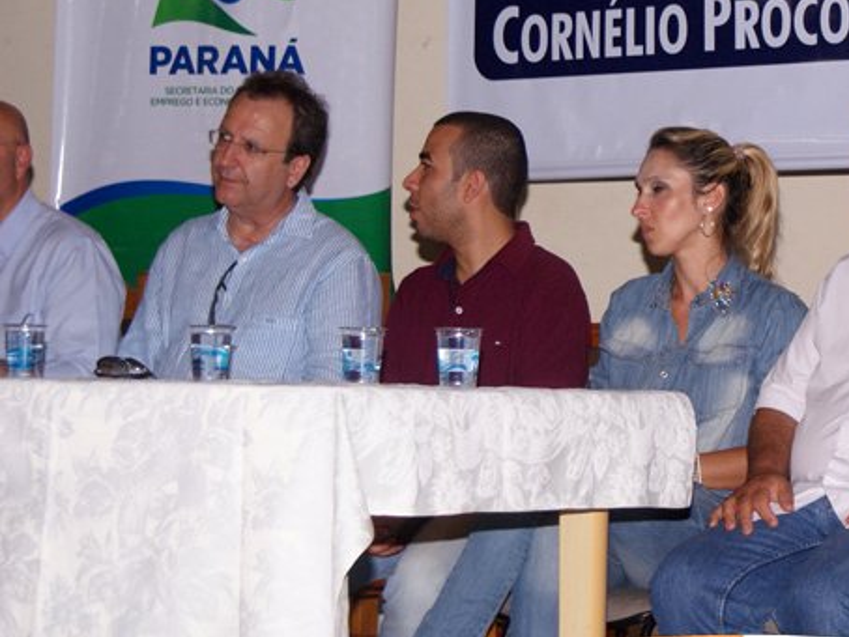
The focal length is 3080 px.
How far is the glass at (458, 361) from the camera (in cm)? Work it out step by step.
Opposite edges: (458, 326), (458, 387)
Real size ≈ 9.3 cm
Apparent size = 387 - 326 = 61 px
Depth = focal length × real size / apparent size = 3080 × 9.3 / 61 = 469.6 cm
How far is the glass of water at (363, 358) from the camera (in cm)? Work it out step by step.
Opposite edges: (362, 327), (362, 383)
Real size ≈ 8.8 cm
Apparent size = 383 - 327 = 56 px
Depth = focal length × real size / apparent size = 3080 × 8.8 / 56 = 484.0 cm
